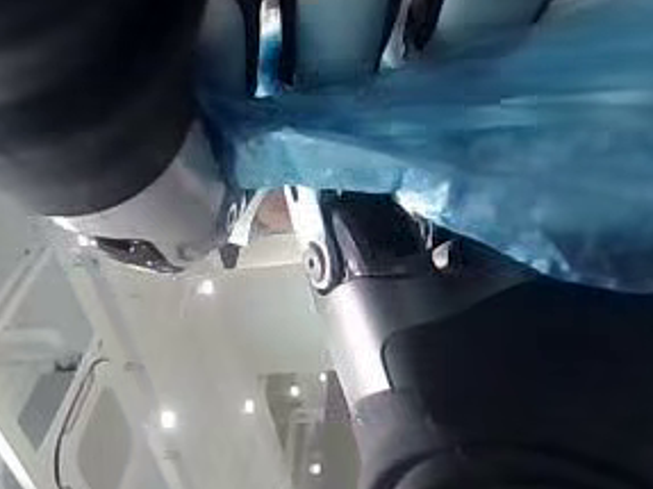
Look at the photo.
Prompt: Find the distance between point x=522, y=283 and the camera. Answer in cm. Tell me briefly.
Response: 15.3 cm or so.

Prompt: How far from the camera would you say point x=635, y=167 is? Answer in cm. Tell me briefly.
Response: Around 11.3 cm.

Prompt: Need depth of point x=592, y=412 from the camera. Answer in cm. Tell me briefly.
Response: Close to 14.1 cm.

